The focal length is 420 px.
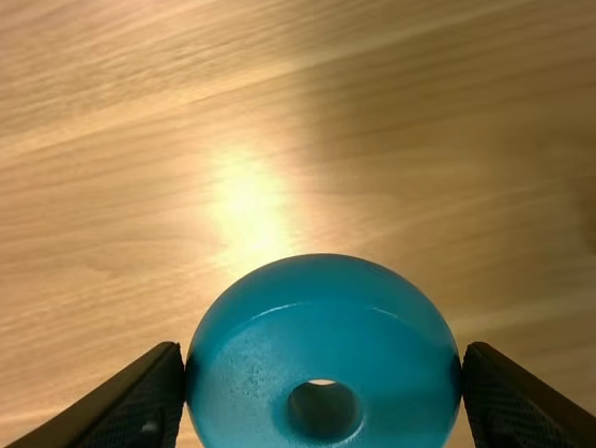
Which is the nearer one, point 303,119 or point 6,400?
point 303,119

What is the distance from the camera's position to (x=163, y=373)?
75 millimetres

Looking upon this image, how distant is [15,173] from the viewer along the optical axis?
0.742 feet

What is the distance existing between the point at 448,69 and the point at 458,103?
0.055 feet

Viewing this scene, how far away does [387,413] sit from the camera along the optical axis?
3.42 inches

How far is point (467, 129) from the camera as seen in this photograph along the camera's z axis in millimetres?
203

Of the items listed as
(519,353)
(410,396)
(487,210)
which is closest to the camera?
(410,396)

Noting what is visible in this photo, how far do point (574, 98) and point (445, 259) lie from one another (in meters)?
0.10

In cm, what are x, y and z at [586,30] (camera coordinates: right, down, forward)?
(13.2, -8.9, 18.4)

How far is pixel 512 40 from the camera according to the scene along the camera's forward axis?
188 millimetres

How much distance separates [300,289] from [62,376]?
0.25m

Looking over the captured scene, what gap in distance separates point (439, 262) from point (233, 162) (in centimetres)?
12.3

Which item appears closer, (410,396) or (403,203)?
(410,396)

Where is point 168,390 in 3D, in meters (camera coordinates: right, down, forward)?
(-0.023, 0.030, 0.076)

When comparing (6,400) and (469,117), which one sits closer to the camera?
(469,117)

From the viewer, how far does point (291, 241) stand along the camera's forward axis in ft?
0.75

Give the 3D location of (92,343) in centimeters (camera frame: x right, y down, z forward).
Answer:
(-12.6, 7.3, 26.1)

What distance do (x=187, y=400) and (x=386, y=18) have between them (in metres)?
0.18

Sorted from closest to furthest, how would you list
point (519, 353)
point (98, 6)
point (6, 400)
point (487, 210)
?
point (98, 6) < point (487, 210) < point (519, 353) < point (6, 400)

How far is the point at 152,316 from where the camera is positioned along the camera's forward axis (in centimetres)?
25.2

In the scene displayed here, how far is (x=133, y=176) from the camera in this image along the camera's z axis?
223 millimetres

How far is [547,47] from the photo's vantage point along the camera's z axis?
0.19 metres

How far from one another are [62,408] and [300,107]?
9.83 inches
